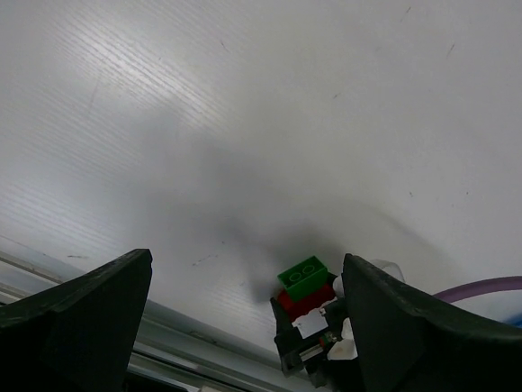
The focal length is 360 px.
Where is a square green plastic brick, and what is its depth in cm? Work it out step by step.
Pixel: (306, 277)
Edges: (285, 289), (326, 266)
Apparent span = √((326 − 285)² + (289 − 266)²) = 47 px
Physical span ≈ 4.7 cm
Depth = focal length × physical span ÷ apparent span = 360 × 4.7 ÷ 47 = 36.0 cm
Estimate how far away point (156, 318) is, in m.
0.370
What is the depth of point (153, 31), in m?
0.292
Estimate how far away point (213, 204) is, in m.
0.346
